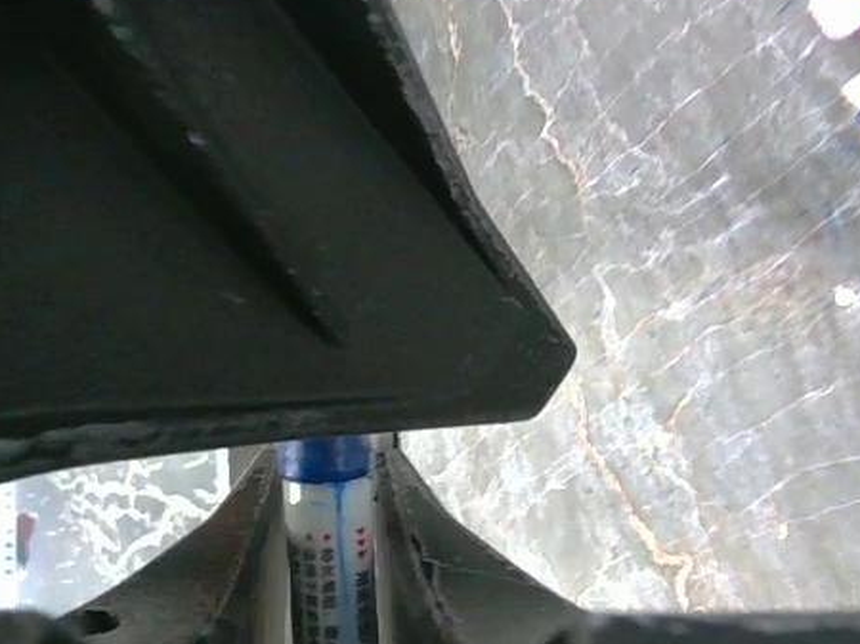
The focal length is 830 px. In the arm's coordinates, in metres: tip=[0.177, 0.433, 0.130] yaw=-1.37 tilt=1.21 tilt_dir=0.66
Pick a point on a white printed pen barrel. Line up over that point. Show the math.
White printed pen barrel: at (325, 465)
Going straight down, the gripper lands at: (671, 462)
Error right in the image ≈ 0.037 m (as if seen from straight overhead; perspective puts the point's pixel left of the landing spot)
Error up in the image ≈ 0.000 m
Image right, in the arm's axes = (cos(yaw), sin(yaw)) = (cos(-1.37), sin(-1.37)) = (0.199, -0.980)
Image up, in the arm's axes = (-sin(yaw), cos(yaw)) = (0.980, 0.199)
Move = error right × image right + error up × image up = 0.037 × (0.199, -0.980) + 0.000 × (0.980, 0.199) = (0.007, -0.036) m
Goal = tip + move = (0.177, 0.433) + (0.007, -0.036) = (0.184, 0.397) m
Length of the move = √(0.007² + (-0.036)²) = 0.037 m
Already lined up (within 0.02 m)? 0.037 ≥ 0.02, so no
